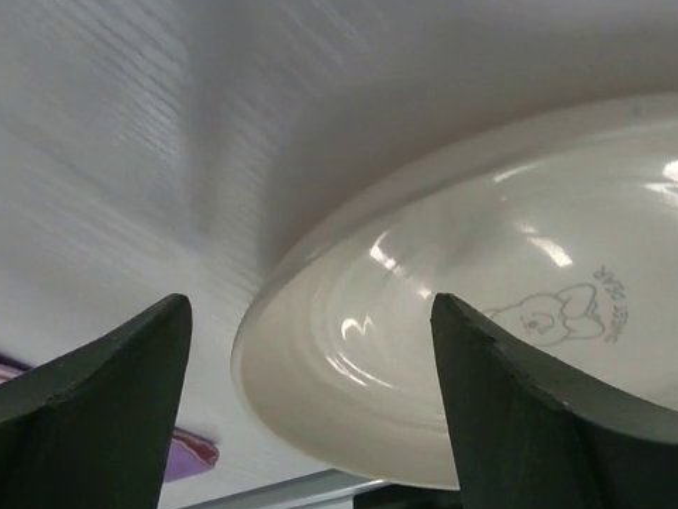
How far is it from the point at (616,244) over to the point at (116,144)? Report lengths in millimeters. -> 134 millimeters
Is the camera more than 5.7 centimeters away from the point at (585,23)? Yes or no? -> yes
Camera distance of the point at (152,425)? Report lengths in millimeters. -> 114 millimeters
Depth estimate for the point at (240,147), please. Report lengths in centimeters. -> 12.8 centimeters
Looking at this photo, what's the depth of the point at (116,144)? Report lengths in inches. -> 5.0 inches
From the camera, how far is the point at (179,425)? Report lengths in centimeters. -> 25.7 centimeters
